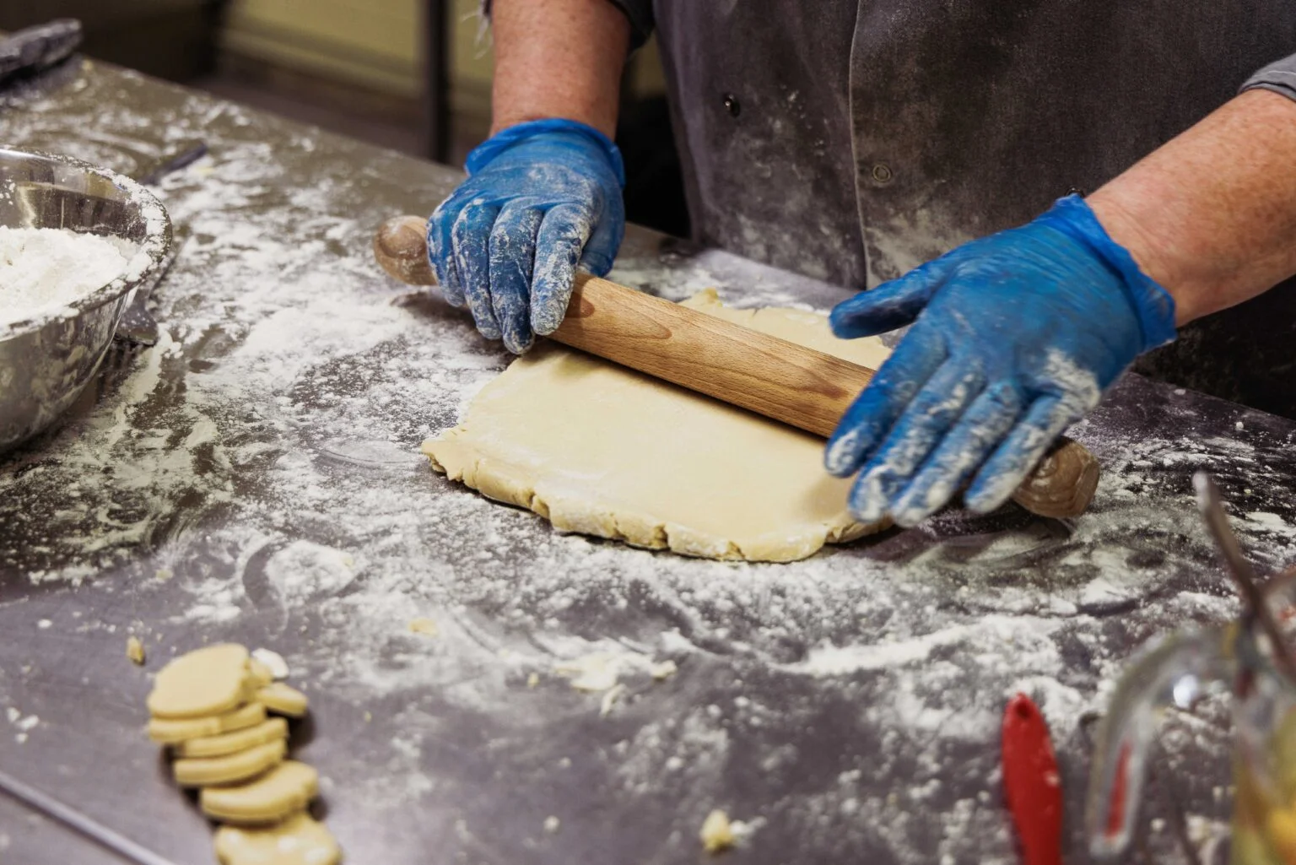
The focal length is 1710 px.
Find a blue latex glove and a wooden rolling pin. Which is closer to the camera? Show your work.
Blue latex glove: at (990, 362), depth ≈ 81.1 cm
Wooden rolling pin: at (726, 362), depth ≈ 90.3 cm
Compare the depths: 81.1 < 90.3
Answer: blue latex glove
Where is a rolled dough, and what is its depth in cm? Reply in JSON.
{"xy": [656, 454], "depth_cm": 88.9}
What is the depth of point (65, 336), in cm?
84.3
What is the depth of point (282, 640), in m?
0.78
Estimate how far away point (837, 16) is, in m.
1.03
